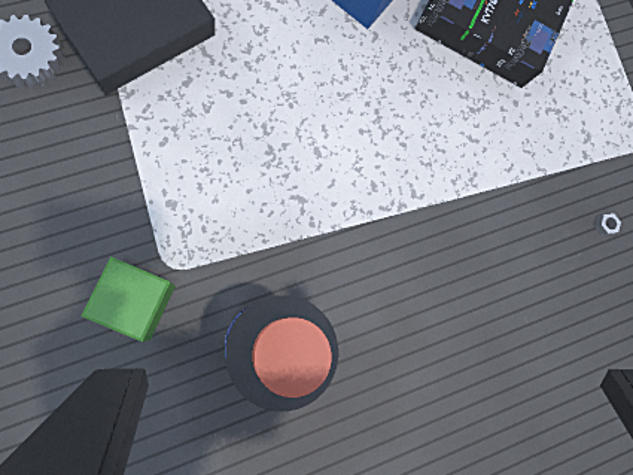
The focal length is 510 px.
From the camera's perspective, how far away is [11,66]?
0.955 feet

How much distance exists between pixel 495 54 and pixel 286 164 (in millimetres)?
157

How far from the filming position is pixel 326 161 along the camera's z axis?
1.080 ft

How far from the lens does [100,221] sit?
29.9 cm

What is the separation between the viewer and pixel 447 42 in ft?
1.159

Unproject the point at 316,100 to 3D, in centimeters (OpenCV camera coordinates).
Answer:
(0.0, -9.0, 33.5)

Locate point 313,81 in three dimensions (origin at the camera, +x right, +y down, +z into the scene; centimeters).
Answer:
(-0.2, -10.3, 33.7)

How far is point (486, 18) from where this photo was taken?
0.338m

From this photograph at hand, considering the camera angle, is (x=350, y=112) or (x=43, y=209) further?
(x=350, y=112)

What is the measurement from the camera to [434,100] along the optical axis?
1.149 feet

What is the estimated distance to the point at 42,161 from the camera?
29.8cm

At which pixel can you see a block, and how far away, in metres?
(128, 300), 0.262 metres

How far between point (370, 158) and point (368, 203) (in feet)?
0.098

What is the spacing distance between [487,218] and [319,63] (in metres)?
0.152

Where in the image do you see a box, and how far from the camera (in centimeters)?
(131,18), 30.1 centimeters

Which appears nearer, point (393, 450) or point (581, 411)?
point (393, 450)

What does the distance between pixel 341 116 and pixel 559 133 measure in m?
0.154

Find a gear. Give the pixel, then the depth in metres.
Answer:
(18, 42), 0.298 metres

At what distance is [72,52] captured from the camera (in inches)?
12.29

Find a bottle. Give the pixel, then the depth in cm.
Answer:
[280,353], 19.6 cm
